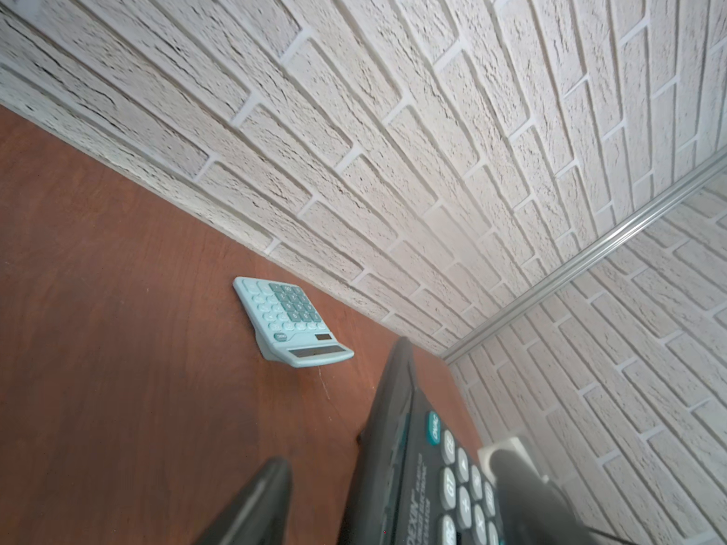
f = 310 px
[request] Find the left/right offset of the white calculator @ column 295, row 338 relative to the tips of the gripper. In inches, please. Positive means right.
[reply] -4.8
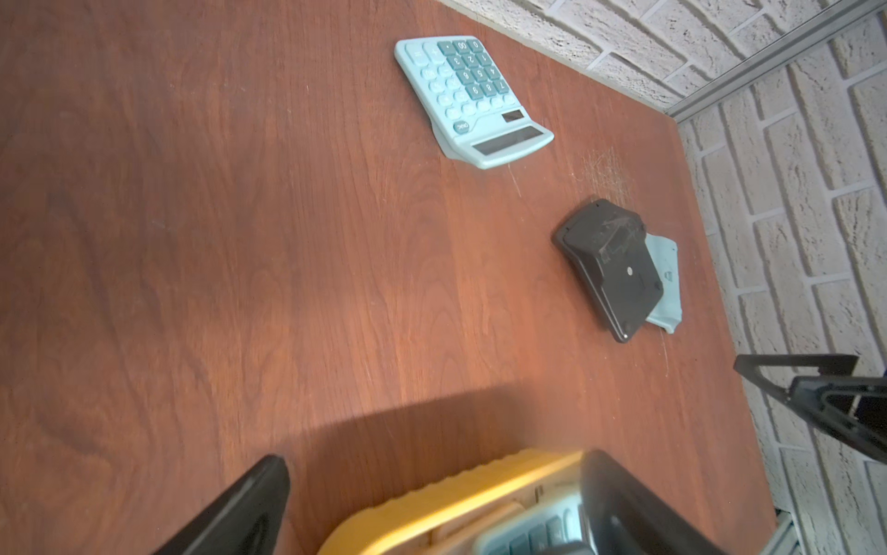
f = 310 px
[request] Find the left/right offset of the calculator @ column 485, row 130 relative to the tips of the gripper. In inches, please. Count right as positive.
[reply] +1.9
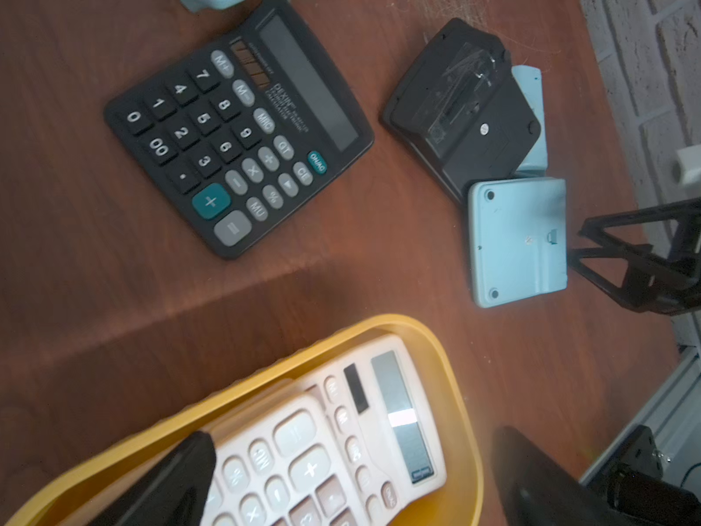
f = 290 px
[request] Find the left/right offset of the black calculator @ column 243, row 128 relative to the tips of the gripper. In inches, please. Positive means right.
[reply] -3.0
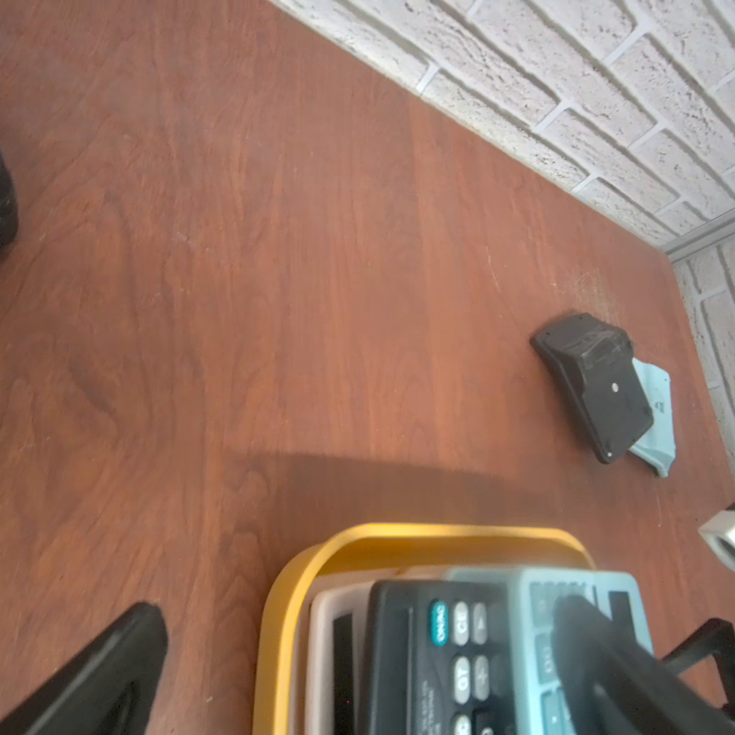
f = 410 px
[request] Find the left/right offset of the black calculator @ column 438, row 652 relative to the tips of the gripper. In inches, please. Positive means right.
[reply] +1.3
